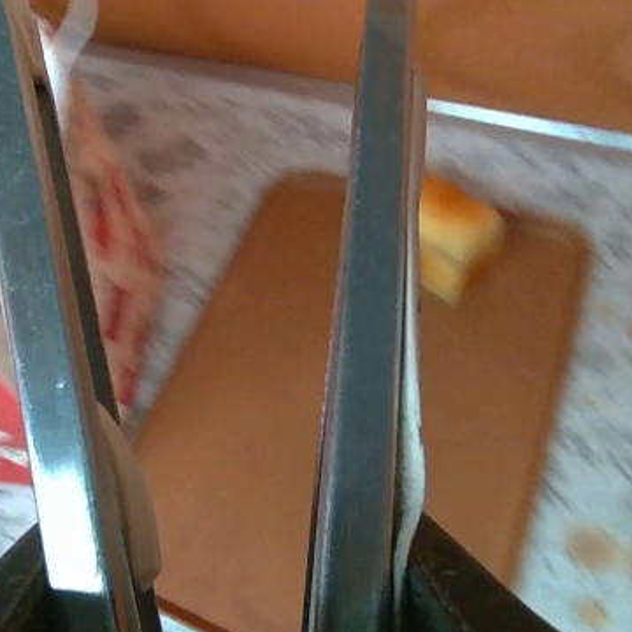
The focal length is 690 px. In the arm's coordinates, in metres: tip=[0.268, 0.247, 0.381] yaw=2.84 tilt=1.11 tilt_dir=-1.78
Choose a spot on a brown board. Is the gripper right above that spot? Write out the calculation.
Brown board: pixel (230, 432)
Where the gripper would land: below the image
Gap right in the image ≈ -0.067 m
Gap up in the image ≈ 0.184 m
Image right, in the arm's axes = (cos(yaw), sin(yaw)) = (cos(2.84), sin(2.84)) = (-0.955, 0.297)
Image up, in the arm's axes = (-sin(yaw), cos(yaw)) = (-0.297, -0.955)
Move = gap right * image right + gap up * image up = -0.067 * (-0.955, 0.297) + 0.184 * (-0.297, -0.955) = (0.009, -0.196) m
Target = tip + move = (0.268, 0.247) + (0.009, -0.196) = (0.277, 0.051) m
Length of the move = sqrt(0.009^2 + (-0.196)^2) = 0.196 m
Lined up (within 0.02 m)? 0.196 >= 0.02, so no
